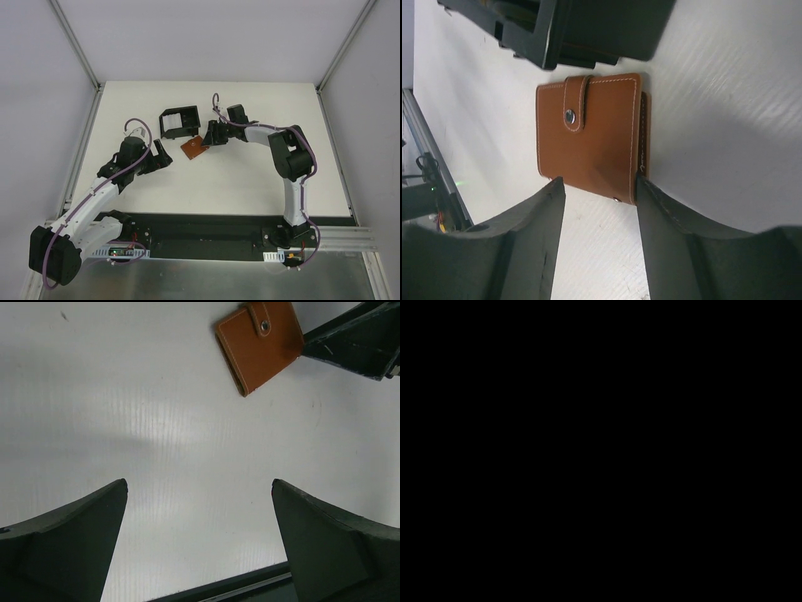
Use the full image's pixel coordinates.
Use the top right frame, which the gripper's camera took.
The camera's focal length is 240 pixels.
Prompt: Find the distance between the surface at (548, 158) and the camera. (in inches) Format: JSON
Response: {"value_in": 7.7}

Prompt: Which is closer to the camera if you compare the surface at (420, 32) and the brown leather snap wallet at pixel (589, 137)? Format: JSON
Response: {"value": "brown leather snap wallet at pixel (589, 137)"}

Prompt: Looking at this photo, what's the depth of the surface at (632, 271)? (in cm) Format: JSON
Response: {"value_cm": 17.4}

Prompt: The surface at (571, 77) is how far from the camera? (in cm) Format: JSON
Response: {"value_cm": 16.3}

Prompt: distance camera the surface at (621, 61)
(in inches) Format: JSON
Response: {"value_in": 6.1}

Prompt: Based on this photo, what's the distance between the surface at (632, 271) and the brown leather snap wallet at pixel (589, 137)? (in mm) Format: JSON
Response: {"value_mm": 101}

